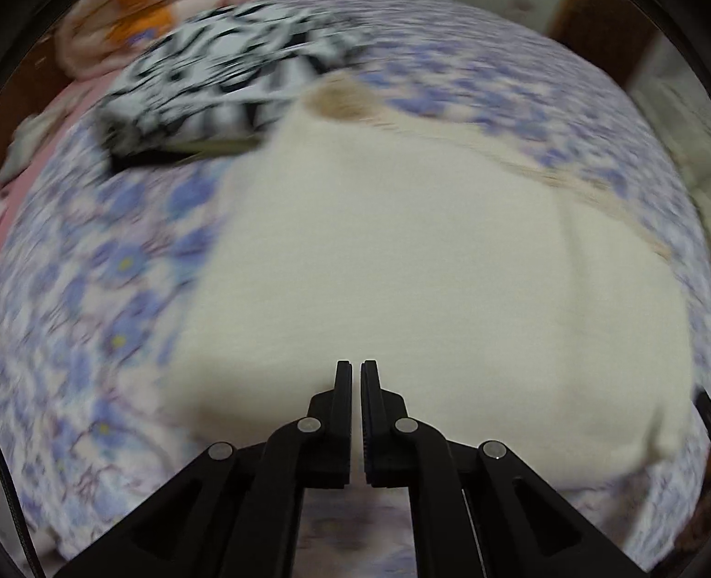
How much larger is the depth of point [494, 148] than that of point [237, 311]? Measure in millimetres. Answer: 84
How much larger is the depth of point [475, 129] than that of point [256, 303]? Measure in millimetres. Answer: 88
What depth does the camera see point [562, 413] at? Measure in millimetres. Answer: 139
